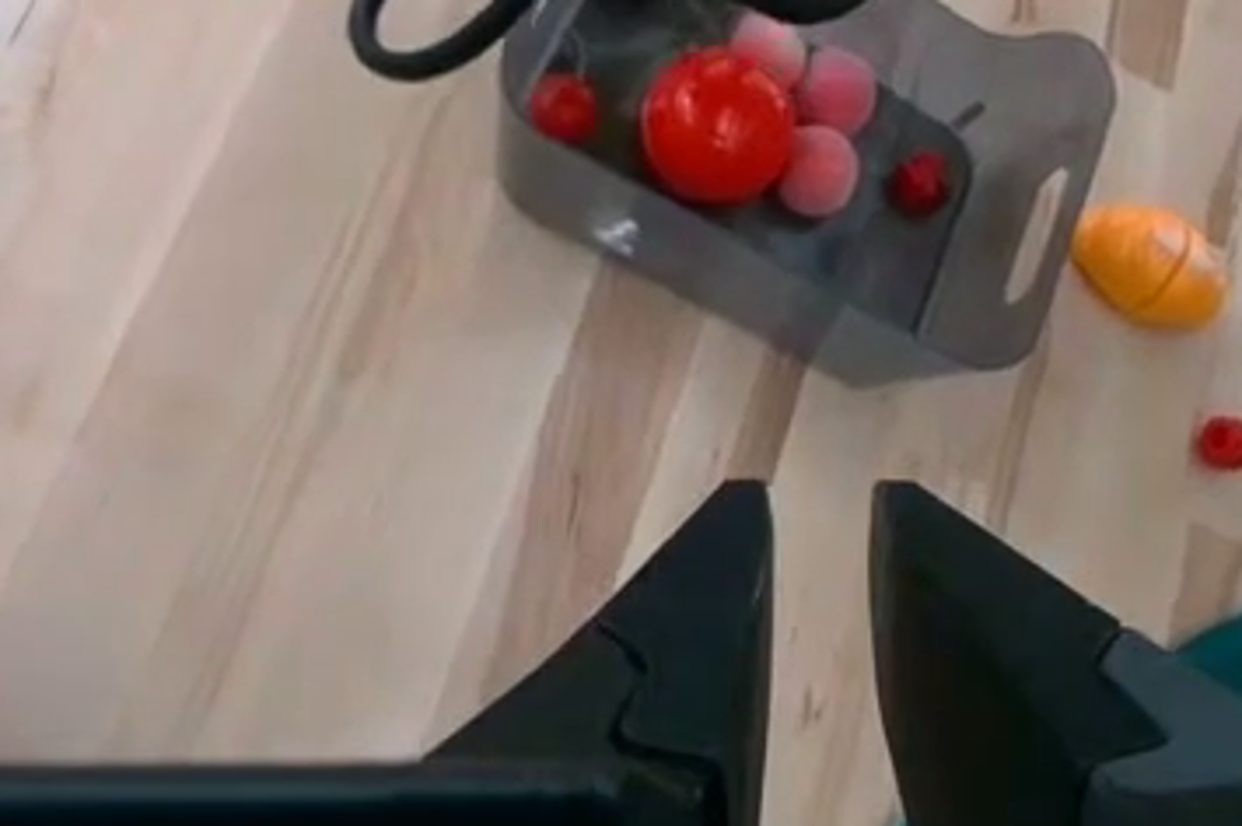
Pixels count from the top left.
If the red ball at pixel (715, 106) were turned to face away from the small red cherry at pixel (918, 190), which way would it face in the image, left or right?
left

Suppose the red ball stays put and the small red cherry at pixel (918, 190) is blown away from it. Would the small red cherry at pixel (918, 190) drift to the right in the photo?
yes

